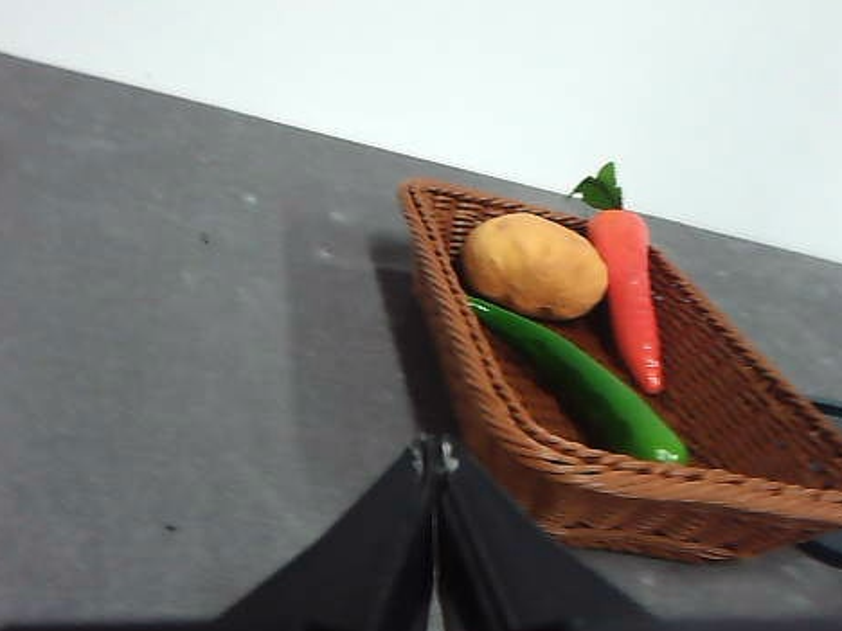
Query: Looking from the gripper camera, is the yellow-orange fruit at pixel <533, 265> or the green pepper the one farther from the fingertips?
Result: yellow-orange fruit
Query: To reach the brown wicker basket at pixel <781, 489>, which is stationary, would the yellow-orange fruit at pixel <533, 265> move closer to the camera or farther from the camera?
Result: closer
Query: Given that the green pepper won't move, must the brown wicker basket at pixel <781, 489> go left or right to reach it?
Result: left
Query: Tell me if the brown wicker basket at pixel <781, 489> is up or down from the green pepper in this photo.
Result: down
